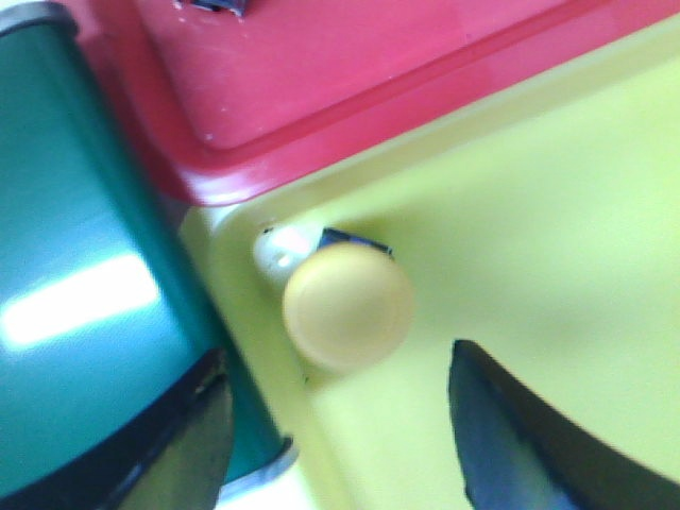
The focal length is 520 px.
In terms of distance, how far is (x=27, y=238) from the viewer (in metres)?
0.152

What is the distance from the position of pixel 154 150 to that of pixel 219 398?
0.114 m

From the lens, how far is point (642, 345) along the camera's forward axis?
23.3 centimetres

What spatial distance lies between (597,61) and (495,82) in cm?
4.0

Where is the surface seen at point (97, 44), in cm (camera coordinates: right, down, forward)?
(-8.2, -6.8, 18.2)

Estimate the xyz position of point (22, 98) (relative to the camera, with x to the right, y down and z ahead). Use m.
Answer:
(-0.088, -0.040, 0.147)

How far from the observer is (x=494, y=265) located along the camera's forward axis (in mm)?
229

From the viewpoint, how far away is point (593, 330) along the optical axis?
23.2cm

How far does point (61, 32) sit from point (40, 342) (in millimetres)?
91

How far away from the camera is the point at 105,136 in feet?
0.506

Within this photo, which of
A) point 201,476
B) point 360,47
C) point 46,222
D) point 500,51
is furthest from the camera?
point 360,47

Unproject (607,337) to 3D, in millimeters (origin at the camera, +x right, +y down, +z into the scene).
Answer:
(119, 42, 232)

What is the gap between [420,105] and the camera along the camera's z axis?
191 mm

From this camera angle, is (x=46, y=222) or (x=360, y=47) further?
(x=360, y=47)

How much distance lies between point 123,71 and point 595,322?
0.708 feet

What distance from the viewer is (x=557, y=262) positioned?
22.9 cm

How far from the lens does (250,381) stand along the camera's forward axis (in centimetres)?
16.8

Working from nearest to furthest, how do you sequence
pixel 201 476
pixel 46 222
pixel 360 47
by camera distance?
1. pixel 201 476
2. pixel 46 222
3. pixel 360 47

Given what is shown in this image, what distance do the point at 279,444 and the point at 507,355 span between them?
0.113 metres

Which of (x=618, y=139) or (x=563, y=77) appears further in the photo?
(x=618, y=139)

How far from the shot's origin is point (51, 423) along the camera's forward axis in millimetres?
158

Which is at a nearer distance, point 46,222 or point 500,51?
point 46,222

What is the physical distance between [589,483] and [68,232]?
0.472 ft
